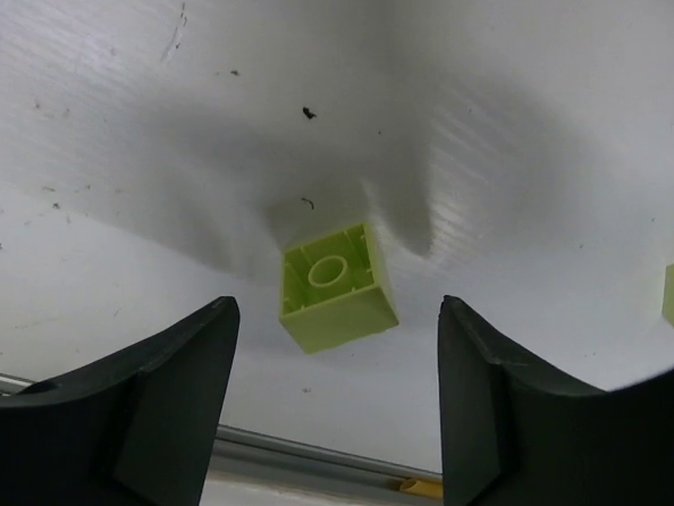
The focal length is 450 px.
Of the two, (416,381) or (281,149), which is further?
(416,381)

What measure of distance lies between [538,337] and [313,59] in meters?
0.15

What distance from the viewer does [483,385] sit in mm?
90

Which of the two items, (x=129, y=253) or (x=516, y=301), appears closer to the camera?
(x=129, y=253)

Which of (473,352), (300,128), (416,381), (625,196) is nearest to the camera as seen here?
(473,352)

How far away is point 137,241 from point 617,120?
15.3 cm

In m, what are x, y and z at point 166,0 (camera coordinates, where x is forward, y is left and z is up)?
(0.103, 0.039, 0.058)

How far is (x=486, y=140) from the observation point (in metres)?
0.13

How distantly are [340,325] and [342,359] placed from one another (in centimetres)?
6.6

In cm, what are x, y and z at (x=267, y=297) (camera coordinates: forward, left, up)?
(16.6, 2.6, -1.7)

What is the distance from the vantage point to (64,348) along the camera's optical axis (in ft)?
0.58

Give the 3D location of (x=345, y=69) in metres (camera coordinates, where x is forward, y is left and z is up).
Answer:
(0.115, -0.002, 0.047)

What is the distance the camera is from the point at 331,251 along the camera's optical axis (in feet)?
0.48

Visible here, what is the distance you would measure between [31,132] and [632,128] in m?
0.17

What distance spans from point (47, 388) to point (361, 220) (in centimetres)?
9.8

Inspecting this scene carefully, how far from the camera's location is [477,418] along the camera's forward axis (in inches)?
3.66

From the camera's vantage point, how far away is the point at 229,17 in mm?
106

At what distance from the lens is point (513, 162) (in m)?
0.14

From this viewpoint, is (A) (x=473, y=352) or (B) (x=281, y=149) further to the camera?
(B) (x=281, y=149)

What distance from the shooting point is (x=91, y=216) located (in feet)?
0.45

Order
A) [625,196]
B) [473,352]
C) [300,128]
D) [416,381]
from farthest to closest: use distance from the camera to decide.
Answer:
1. [416,381]
2. [625,196]
3. [300,128]
4. [473,352]

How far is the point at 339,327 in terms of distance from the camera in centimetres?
13.3

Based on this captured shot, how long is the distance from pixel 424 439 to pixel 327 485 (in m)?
0.07
